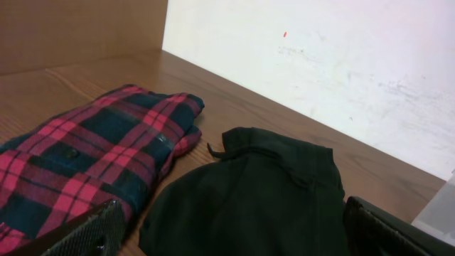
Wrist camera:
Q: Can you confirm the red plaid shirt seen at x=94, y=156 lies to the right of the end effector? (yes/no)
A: No
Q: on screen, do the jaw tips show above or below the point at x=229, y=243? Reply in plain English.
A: In the photo, the jaw tips are above the point at x=229, y=243.
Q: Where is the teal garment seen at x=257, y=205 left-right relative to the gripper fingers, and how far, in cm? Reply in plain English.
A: To line the gripper up with the teal garment seen at x=257, y=205, it needs to move 3.1 cm right.
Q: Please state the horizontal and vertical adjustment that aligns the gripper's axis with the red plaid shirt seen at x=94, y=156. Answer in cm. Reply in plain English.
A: To center the red plaid shirt seen at x=94, y=156 on the tool axis, the gripper moves 14.0 cm left and 5.9 cm down.
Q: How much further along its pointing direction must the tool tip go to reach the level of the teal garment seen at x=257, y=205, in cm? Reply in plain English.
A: The axial distance from the jaws to the teal garment seen at x=257, y=205 is 11.8 cm.
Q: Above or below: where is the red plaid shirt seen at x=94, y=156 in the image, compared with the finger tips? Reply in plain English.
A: In the image, the red plaid shirt seen at x=94, y=156 is above the finger tips.
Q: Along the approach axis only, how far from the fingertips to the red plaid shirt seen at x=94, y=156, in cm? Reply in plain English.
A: Along where the gripper points, the separation between its tips and the red plaid shirt seen at x=94, y=156 is 13.0 cm.
